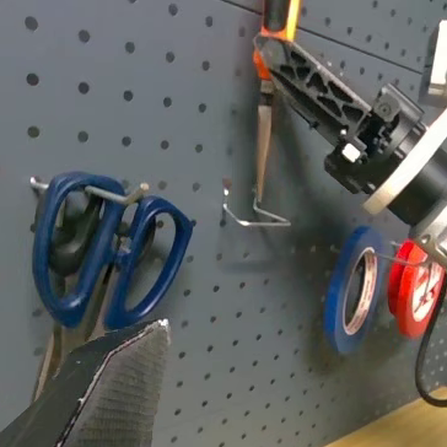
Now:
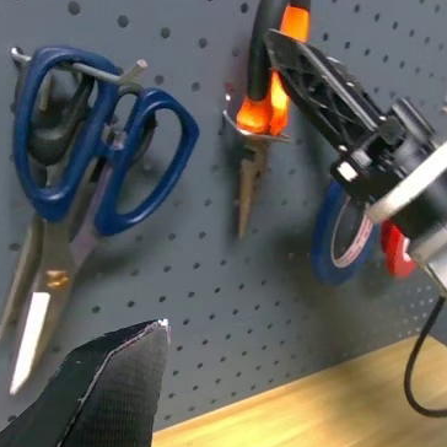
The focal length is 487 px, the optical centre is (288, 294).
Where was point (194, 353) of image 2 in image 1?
[215, 432]
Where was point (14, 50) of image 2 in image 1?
[32, 180]
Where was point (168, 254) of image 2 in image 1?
[182, 341]
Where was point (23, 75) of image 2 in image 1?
[43, 201]
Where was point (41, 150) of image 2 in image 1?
[59, 263]
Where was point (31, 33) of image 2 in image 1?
[47, 165]
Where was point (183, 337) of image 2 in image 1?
[203, 418]
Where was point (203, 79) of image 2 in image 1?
[202, 179]
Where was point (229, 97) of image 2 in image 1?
[227, 192]
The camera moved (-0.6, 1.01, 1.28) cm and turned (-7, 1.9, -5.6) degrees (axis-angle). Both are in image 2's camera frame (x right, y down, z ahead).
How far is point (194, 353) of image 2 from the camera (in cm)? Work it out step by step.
In image 1: (215, 432)
Lens distortion: small
Corrected for the turn = (215, 432) rotated by (7, -1.9, 5.6) degrees = (190, 362)
Disparity in y = 362 - 353 = 9 px, too small to triangulate
Depth: about 39.3 cm
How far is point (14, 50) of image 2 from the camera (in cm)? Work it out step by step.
In image 1: (32, 180)
Lens distortion: small
Corrected for the turn = (32, 180) rotated by (7, -1.9, 5.6) degrees = (16, 85)
Disparity in y = 85 - 50 = 35 px
Pixels from centre = 85 - 294 = -209 px
Depth = (focal length * move down - pixels from centre * move ahead) / disparity = (487 * 1.01 - (-209) * 1.28) / 35 = (491.87 - (-267.52)) / 35 = 759.39 / 35 = 21.7 cm
